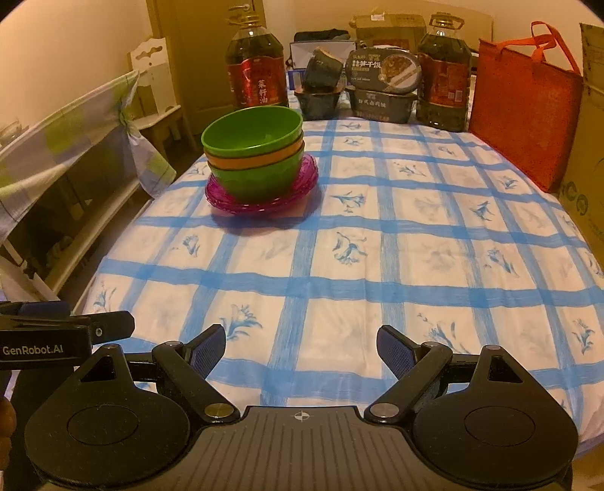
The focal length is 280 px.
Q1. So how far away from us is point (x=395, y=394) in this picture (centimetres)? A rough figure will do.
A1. 6cm

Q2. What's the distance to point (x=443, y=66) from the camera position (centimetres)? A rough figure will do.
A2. 53cm

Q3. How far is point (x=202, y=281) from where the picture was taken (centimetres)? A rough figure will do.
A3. 35cm

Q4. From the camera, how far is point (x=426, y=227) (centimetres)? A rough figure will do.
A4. 38cm

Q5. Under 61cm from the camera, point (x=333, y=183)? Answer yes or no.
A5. Yes

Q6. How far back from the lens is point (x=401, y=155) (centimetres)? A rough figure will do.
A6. 54cm

